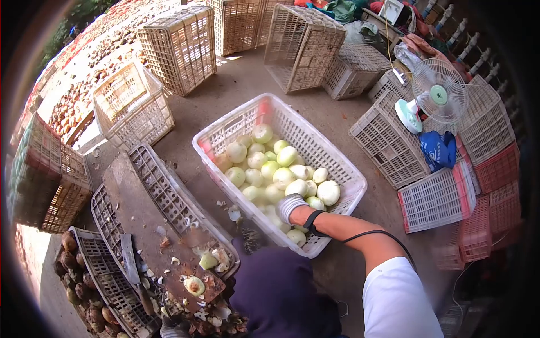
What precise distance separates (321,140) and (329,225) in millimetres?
319

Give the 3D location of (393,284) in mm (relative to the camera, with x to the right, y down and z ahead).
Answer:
(179, 152, 164)

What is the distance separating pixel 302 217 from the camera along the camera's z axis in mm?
480

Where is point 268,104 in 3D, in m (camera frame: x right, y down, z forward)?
(-0.004, -0.293, 0.649)

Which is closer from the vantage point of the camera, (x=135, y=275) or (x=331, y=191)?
(x=135, y=275)

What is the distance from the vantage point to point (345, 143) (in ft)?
3.081

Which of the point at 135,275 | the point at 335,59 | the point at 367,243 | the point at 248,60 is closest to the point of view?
the point at 367,243

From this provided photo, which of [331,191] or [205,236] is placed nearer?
[205,236]

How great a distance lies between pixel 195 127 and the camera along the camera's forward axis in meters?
0.839

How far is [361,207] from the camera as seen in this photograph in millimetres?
840

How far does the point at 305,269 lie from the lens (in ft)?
0.724

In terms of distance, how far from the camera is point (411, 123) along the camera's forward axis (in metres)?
0.669

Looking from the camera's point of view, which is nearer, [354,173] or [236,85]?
[354,173]

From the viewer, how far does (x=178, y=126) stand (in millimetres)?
819

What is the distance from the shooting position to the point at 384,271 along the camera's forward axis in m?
0.200

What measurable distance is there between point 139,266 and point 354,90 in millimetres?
1473

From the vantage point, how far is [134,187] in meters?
0.404

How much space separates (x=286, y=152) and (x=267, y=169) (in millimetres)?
97

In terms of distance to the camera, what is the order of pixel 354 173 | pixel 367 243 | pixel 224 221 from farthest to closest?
pixel 224 221
pixel 354 173
pixel 367 243

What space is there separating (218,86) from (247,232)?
89.1 cm

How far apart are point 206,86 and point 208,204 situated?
739 mm

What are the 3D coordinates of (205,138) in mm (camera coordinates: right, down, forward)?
(-212, -134, 544)

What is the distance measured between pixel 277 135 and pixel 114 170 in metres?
0.654
